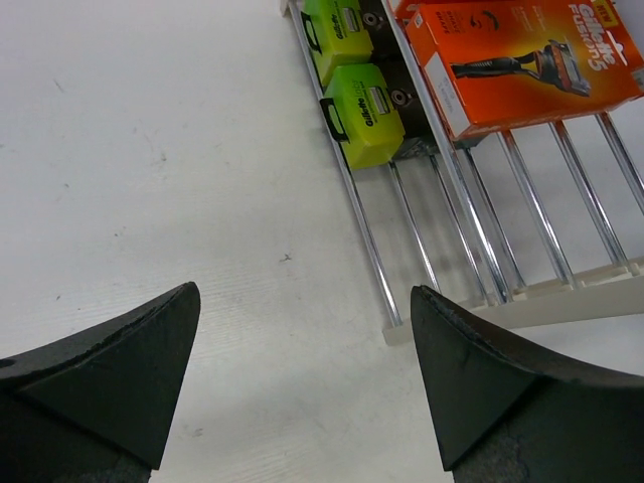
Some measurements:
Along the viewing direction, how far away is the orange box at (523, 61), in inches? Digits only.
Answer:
11.5
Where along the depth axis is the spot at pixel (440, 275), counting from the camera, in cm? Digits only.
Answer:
47.3
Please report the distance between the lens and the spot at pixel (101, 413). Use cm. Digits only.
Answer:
8.2
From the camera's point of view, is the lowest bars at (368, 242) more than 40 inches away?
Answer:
No
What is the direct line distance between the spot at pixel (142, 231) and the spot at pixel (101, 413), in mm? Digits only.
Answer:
344
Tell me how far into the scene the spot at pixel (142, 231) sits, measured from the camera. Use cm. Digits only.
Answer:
39.6
